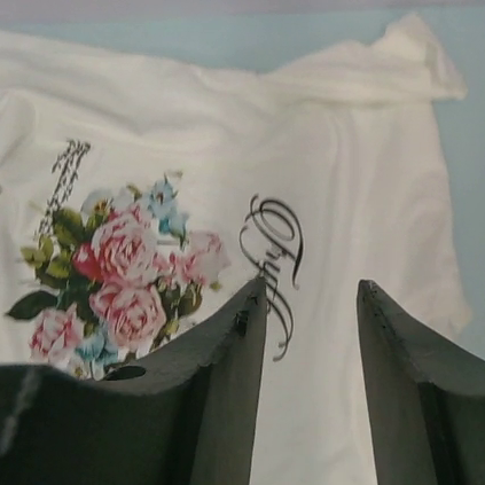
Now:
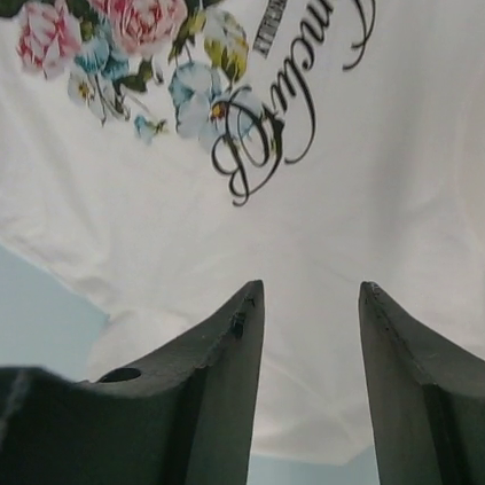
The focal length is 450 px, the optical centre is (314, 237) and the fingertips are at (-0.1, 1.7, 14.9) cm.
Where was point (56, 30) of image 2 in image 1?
[64, 328]
